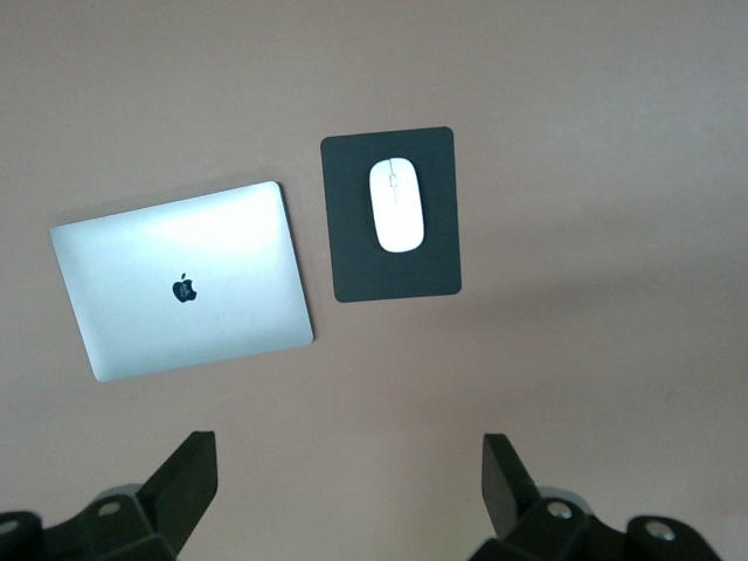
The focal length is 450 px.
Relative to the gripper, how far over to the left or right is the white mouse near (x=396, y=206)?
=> 3.3 cm right
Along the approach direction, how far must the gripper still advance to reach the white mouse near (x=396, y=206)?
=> 39.6 cm
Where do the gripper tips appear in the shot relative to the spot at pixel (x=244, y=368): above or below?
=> below
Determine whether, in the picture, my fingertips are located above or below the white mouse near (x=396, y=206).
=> below
